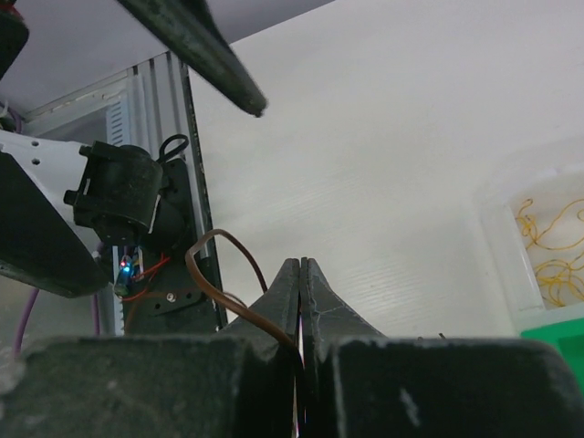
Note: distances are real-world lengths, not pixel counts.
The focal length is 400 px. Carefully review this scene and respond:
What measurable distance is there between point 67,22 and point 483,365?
0.681m

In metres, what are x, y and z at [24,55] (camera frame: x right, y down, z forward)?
(-0.390, -0.239, 0.583)

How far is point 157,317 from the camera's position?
44.8 centimetres

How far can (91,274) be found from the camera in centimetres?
12.3

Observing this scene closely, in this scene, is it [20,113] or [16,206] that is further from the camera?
[20,113]

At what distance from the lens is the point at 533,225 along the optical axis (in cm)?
36.7

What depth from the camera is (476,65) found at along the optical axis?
0.461 metres

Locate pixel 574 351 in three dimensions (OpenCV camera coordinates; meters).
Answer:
(0.231, 0.109, 0.313)

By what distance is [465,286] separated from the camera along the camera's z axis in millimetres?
373

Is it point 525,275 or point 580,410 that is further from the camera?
point 525,275

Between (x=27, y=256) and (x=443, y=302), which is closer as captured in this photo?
(x=27, y=256)

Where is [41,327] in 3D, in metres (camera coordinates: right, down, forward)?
(-0.310, 0.134, 0.493)

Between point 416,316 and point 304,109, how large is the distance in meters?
0.289

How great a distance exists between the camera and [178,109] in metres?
0.572

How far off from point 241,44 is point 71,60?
0.262 metres

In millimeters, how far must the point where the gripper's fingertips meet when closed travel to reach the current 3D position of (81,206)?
273

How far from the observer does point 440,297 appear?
376 mm

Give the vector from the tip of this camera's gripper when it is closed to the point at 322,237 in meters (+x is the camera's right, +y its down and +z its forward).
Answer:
(0.031, 0.003, 0.285)

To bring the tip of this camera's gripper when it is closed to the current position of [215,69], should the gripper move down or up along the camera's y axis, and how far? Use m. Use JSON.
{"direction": "up", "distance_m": 0.051}

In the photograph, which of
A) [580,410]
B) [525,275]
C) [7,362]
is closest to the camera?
[580,410]

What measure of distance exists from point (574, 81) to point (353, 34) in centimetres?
27.2

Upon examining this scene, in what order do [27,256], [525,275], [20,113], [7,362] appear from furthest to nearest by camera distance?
[20,113], [7,362], [525,275], [27,256]

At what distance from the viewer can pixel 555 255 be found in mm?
354

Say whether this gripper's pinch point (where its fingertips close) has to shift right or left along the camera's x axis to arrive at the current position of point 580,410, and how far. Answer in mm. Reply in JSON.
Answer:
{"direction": "right", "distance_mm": 20}

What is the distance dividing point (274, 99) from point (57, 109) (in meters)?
0.379

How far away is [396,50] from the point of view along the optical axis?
0.503 m

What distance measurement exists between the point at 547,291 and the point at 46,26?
0.692 m
